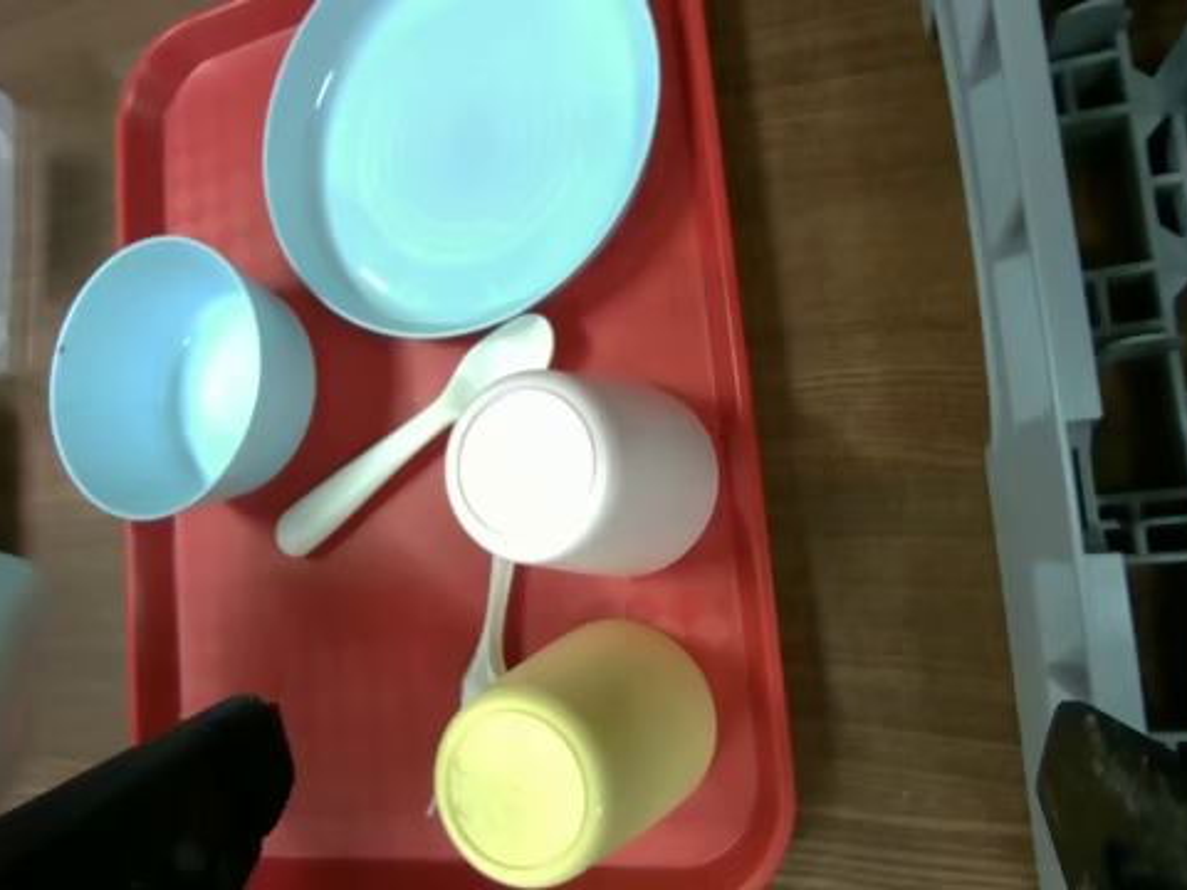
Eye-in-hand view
[request] With the gripper opened to 7.8 centimeters, will the light blue bowl at [184, 357] fit between the fingers?
[reply] No
[request] From this vantage point, how far off is the light blue bowl at [184, 357]? Roughly is fine.
[reply] 38 centimeters
